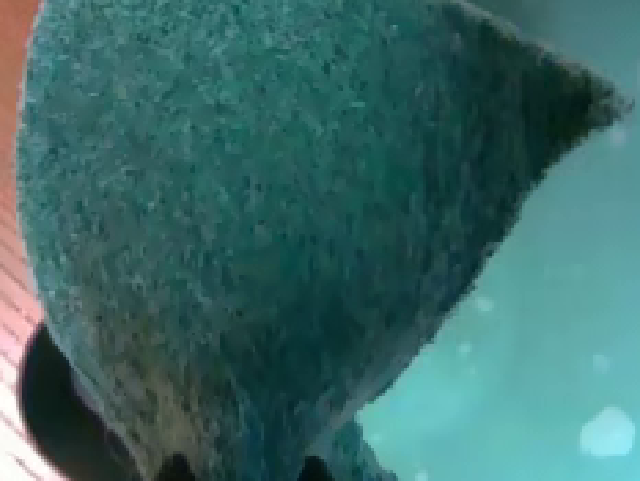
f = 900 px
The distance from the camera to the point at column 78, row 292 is 9.3 cm.
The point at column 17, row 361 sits 25.0 cm from the camera.
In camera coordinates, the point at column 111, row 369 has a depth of 9.2 cm.
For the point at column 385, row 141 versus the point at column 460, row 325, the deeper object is the point at column 460, row 325.
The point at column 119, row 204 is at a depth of 9.3 cm.
